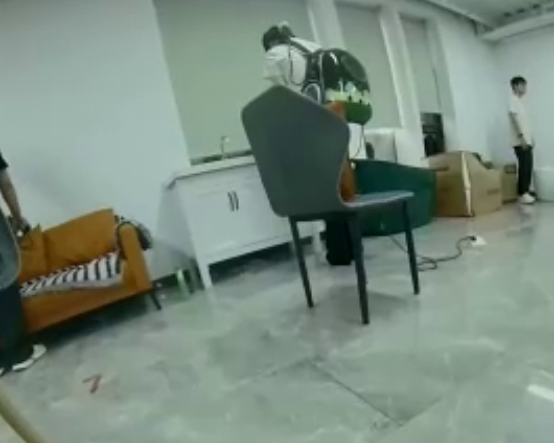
- depth of the dark chair seen at <322, 189> (m): 1.0
- nearest pick (the spot at <241, 356>, the orange sofa seen at <72, 253>): spot at <241, 356>
- greater camera distance (the spot at <199, 385>, the spot at <534, 97>): spot at <534, 97>
- viewer distance to the spot at <302, 260> (m): 1.3
